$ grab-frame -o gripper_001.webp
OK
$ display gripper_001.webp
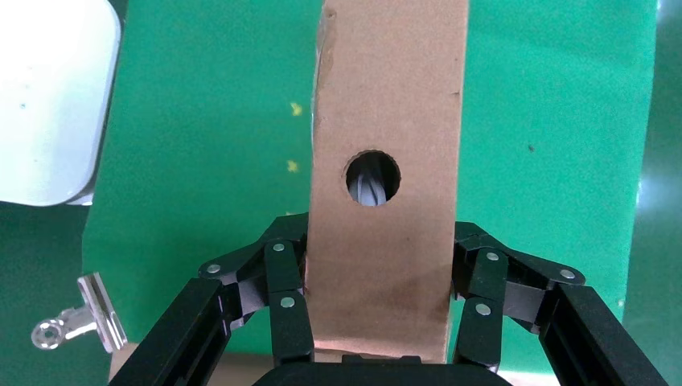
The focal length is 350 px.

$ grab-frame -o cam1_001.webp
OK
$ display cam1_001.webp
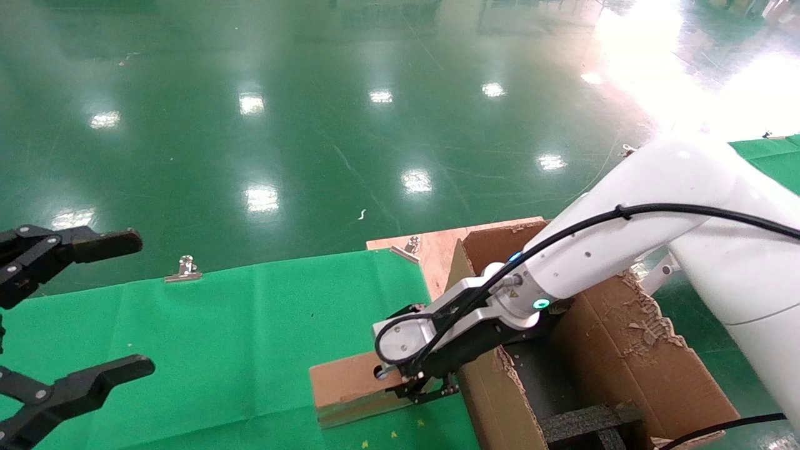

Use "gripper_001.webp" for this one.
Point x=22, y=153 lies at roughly 340 millimeters from the camera.
